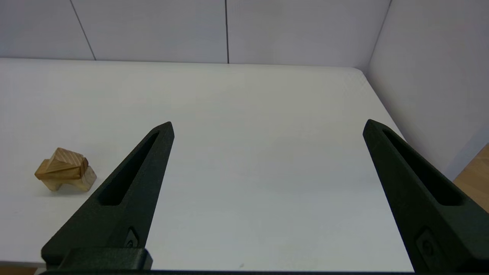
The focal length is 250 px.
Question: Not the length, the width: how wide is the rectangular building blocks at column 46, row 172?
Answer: About 0.068 m.

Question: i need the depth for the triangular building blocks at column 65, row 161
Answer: About 0.353 m.

